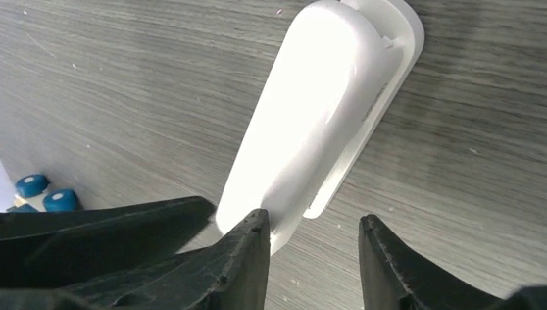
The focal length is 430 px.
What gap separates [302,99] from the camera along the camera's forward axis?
11.9 centimetres

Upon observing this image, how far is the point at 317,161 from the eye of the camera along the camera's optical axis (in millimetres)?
127

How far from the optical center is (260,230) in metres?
0.127

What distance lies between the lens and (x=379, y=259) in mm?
96

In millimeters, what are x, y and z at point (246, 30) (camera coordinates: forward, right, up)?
(180, -11, 51)

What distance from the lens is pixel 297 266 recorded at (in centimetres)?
23.1

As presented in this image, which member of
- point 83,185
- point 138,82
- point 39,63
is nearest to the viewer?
point 138,82

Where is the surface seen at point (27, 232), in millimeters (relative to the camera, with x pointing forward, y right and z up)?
(166, -90, -29)

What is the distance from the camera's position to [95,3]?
249mm

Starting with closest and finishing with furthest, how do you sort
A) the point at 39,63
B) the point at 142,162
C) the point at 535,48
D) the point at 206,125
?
the point at 535,48, the point at 206,125, the point at 142,162, the point at 39,63

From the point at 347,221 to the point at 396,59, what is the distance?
8.5 centimetres

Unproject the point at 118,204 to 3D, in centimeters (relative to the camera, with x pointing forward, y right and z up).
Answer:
(36.9, -12.8, -4.2)

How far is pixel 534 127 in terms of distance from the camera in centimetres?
11.6

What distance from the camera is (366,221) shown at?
132 mm

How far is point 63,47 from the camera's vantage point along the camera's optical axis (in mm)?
302

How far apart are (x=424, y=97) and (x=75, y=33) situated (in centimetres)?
23.2

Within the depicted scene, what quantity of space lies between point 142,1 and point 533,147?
18.8 centimetres

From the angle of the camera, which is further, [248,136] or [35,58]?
[35,58]

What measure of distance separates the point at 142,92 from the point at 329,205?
136 millimetres

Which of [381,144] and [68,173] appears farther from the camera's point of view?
[68,173]

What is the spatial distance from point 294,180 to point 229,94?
85 millimetres

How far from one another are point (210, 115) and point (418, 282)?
0.530ft

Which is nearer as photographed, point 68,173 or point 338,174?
point 338,174
